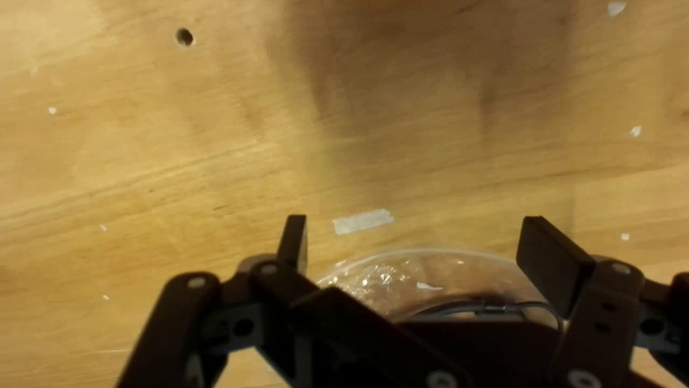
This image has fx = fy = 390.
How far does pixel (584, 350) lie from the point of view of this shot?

0.075 m, roughly.

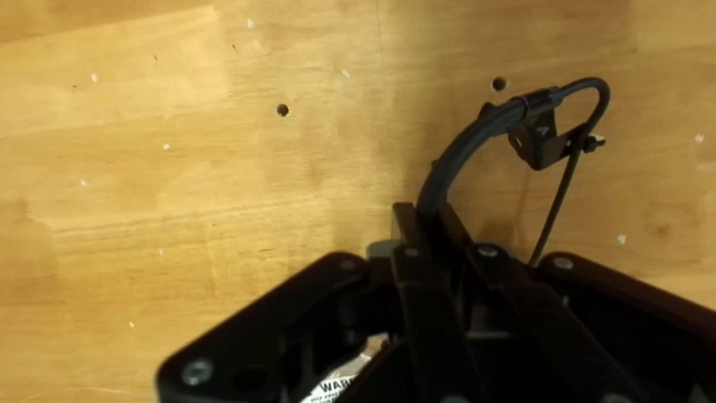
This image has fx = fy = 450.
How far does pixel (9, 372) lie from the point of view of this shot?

0.433 m, roughly.

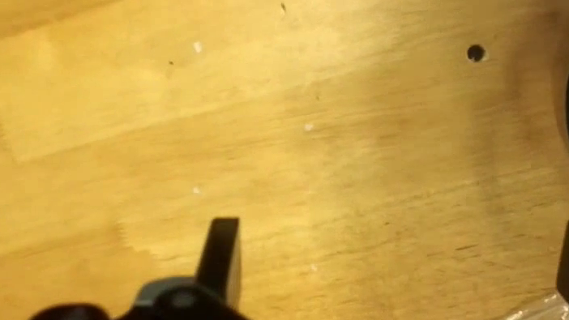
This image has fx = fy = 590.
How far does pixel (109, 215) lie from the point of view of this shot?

0.410 m, roughly.

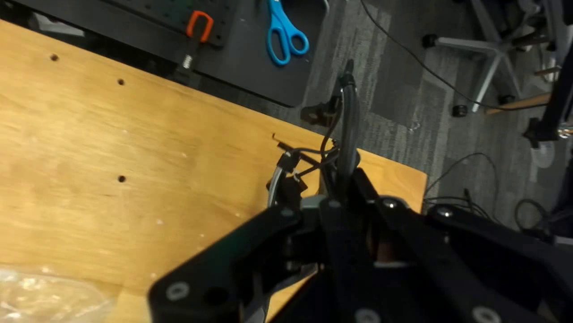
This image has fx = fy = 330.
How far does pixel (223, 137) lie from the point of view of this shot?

0.507 m, roughly.

